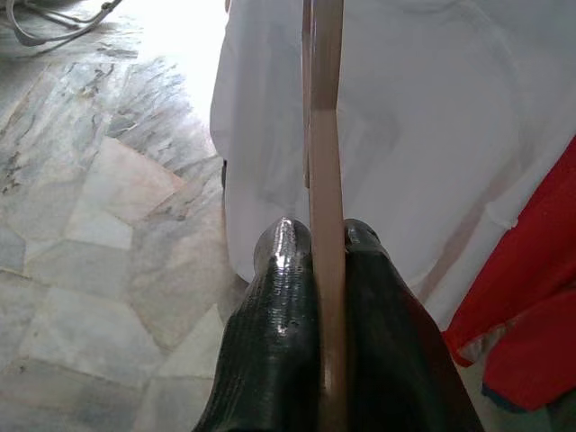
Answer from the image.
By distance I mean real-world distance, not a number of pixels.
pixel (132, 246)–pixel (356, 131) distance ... 686mm
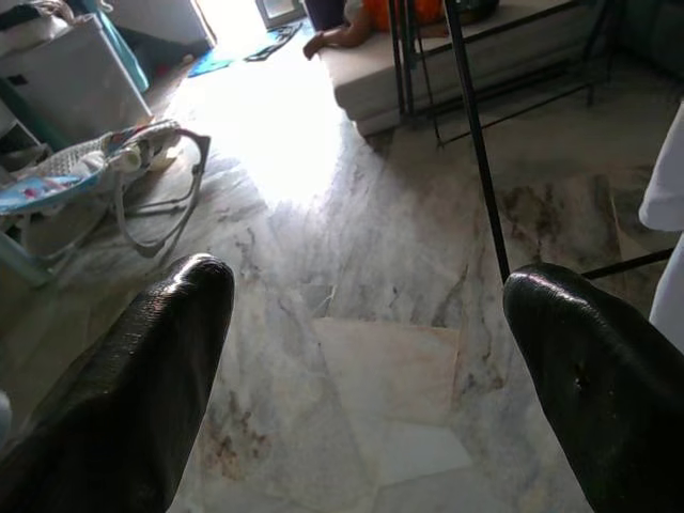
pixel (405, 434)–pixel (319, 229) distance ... 618mm
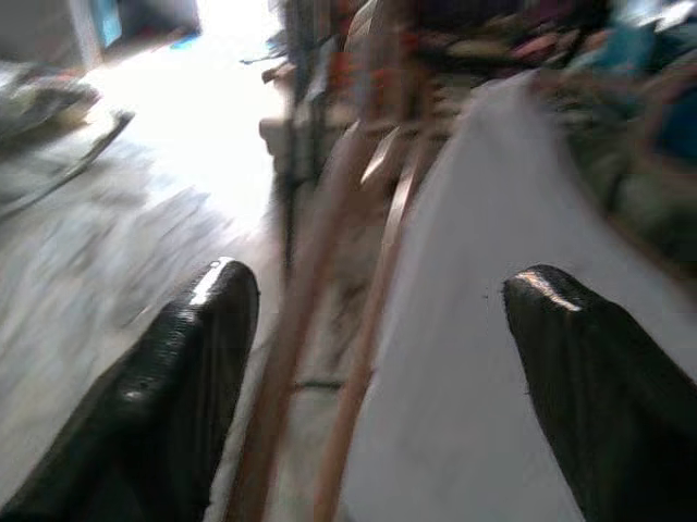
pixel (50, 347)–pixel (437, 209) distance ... 963mm
